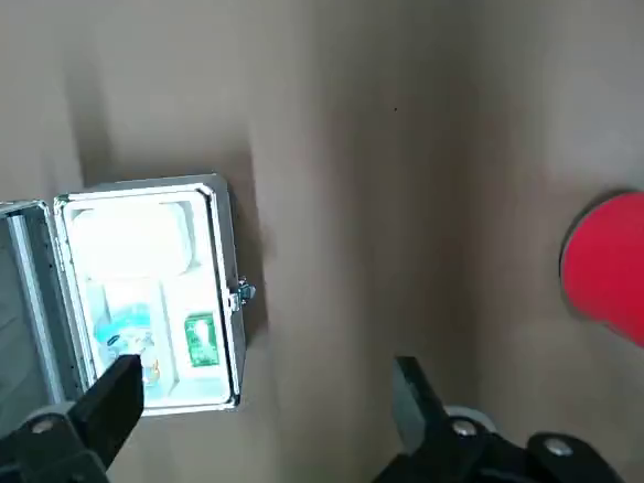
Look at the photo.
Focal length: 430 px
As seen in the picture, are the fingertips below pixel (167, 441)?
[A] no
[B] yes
[A] no

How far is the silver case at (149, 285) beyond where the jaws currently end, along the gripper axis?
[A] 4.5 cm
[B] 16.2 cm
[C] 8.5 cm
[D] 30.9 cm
[D] 30.9 cm

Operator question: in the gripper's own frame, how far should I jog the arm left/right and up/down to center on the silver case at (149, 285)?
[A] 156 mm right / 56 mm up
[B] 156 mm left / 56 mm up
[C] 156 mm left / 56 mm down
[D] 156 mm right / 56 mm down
[C] 156 mm left / 56 mm down

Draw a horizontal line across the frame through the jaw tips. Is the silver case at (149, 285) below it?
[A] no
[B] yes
[A] no

